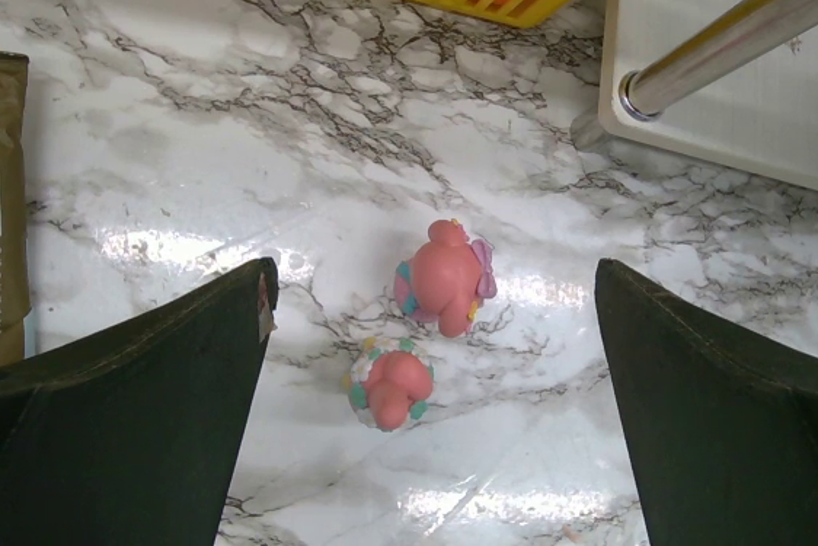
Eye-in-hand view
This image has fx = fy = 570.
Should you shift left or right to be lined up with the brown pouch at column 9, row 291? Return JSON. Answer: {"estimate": "left"}
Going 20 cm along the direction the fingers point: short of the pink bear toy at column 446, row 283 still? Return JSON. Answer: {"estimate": false}
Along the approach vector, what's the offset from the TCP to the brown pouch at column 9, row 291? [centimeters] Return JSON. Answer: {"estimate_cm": 5.4}
